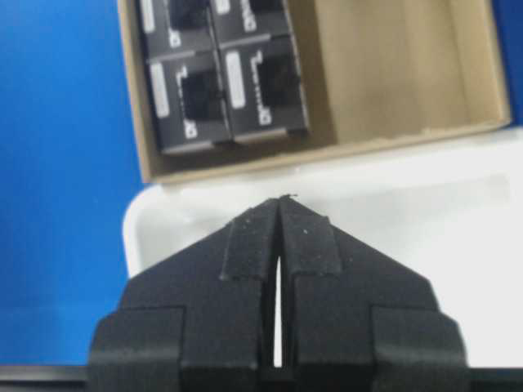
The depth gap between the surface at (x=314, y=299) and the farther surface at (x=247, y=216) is 4.2 centimetres.
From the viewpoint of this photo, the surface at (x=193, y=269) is 9.7 centimetres away.
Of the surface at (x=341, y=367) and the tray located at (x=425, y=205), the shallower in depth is the surface at (x=341, y=367).
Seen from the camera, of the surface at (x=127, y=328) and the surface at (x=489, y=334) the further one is the surface at (x=489, y=334).
